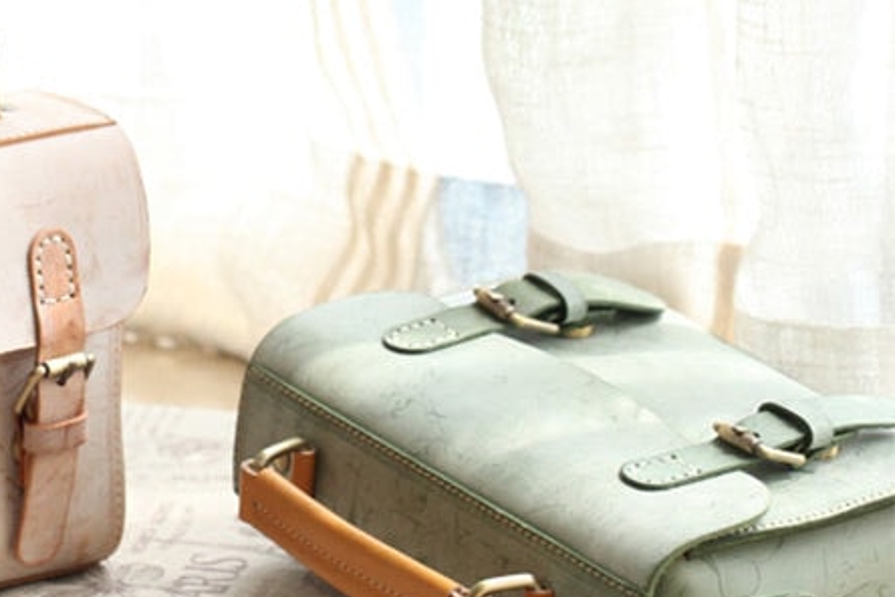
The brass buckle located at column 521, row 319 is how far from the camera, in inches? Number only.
60.4

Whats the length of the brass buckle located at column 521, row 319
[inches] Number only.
1.8

